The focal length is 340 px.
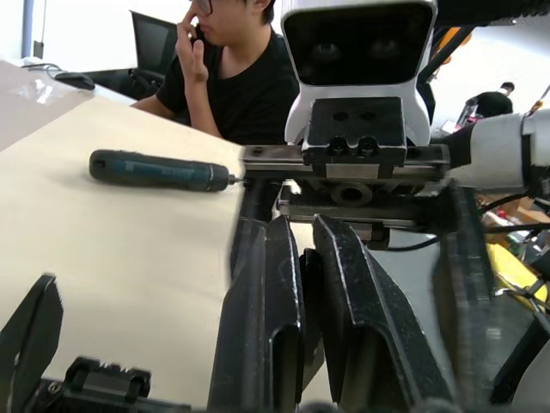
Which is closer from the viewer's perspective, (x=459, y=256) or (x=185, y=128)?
(x=459, y=256)

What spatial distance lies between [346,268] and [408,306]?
0.014m

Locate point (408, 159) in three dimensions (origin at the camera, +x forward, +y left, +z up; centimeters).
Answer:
(12.3, -4.8, 1.6)

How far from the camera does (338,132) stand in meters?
0.115

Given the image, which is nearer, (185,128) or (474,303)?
(474,303)

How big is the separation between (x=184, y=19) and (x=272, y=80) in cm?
26.1

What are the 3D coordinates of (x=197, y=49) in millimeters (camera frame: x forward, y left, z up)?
(837, 191, 381)

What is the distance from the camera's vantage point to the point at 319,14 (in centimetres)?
10.0

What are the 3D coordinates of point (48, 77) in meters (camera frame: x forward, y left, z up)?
(0.602, 0.403, 0.227)

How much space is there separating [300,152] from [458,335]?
0.083 metres

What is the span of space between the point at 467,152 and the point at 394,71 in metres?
0.187

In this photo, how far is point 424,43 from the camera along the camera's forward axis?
0.106 meters

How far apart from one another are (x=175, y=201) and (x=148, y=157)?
0.061m

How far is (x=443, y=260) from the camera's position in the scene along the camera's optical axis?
11.0 centimetres

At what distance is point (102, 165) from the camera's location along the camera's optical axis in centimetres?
38.0

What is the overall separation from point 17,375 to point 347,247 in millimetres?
89

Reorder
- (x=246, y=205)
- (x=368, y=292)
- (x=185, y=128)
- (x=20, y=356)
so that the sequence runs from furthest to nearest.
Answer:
1. (x=185, y=128)
2. (x=246, y=205)
3. (x=20, y=356)
4. (x=368, y=292)

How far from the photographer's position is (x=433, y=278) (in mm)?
126

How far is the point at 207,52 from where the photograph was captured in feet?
2.986

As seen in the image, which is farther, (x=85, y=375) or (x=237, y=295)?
(x=85, y=375)

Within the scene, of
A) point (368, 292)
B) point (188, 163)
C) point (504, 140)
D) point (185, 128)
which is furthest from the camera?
point (185, 128)

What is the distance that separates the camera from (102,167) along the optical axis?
380mm

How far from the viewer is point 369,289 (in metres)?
0.064
